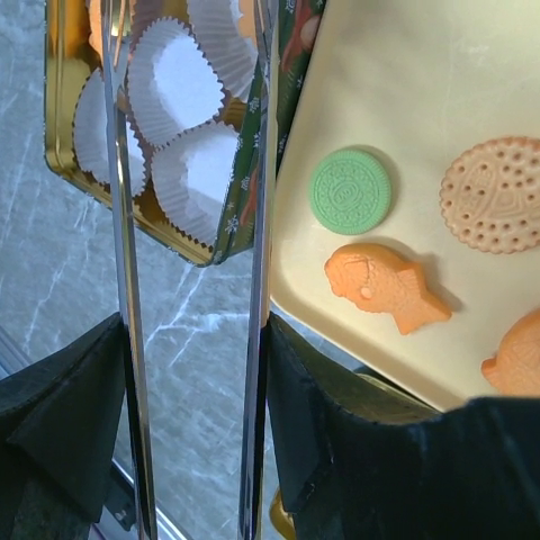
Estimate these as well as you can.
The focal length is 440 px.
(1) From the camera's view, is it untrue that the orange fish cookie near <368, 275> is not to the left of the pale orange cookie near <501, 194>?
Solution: yes
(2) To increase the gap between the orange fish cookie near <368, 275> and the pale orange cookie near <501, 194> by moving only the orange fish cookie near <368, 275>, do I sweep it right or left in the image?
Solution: left
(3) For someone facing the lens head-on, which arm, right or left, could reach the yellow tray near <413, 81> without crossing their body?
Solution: left
